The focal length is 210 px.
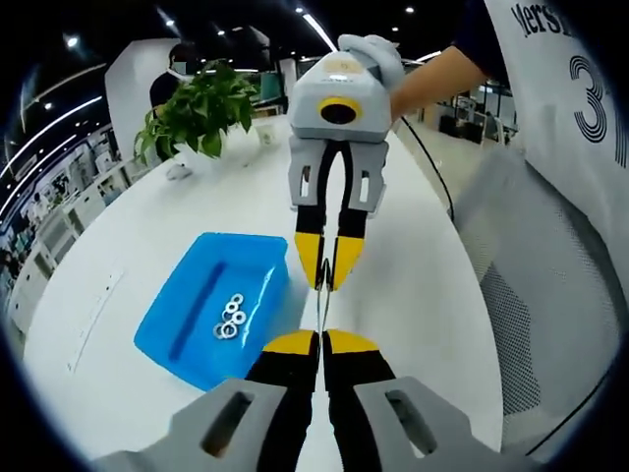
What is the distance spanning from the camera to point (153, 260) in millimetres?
280

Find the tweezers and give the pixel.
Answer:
(321,300)

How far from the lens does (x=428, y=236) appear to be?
11.09 inches

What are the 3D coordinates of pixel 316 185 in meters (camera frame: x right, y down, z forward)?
(-0.001, -0.042, 0.166)

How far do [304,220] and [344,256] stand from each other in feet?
0.140

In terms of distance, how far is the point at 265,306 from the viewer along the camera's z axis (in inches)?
7.06

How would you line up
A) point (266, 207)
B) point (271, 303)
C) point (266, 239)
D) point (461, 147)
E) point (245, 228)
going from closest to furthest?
1. point (271, 303)
2. point (266, 239)
3. point (245, 228)
4. point (266, 207)
5. point (461, 147)

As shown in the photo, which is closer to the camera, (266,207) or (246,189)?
(266,207)

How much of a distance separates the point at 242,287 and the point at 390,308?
17.2cm

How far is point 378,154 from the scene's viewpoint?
0.521 feet

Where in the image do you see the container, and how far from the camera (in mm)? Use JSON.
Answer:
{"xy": [188, 335], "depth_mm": 179}

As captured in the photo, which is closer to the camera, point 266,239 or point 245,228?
point 266,239

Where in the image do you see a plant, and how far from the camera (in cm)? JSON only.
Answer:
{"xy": [198, 112], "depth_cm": 34.7}

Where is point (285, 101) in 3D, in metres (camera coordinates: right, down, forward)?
(-0.289, -1.184, 1.519)

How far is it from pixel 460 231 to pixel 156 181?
973 mm

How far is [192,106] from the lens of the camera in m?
0.351

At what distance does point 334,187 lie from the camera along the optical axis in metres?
0.410

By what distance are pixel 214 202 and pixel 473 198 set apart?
51.0 centimetres

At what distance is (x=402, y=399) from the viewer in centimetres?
4.6

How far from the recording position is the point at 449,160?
271.3 cm
